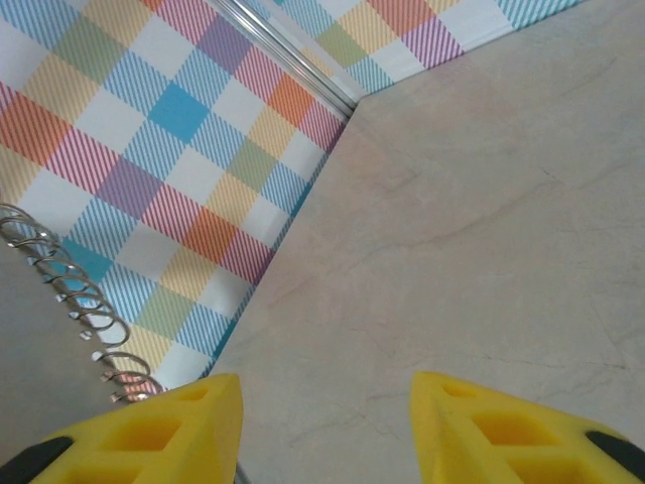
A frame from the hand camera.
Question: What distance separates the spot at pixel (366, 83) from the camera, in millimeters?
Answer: approximately 836 mm

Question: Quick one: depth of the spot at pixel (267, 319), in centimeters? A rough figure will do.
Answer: approximately 69 cm

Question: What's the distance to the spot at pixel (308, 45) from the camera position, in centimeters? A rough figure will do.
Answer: approximately 82 cm

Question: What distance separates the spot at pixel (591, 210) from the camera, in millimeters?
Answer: approximately 335 mm

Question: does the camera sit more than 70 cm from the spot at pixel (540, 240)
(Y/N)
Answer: N

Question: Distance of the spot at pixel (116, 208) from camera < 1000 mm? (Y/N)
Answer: Y

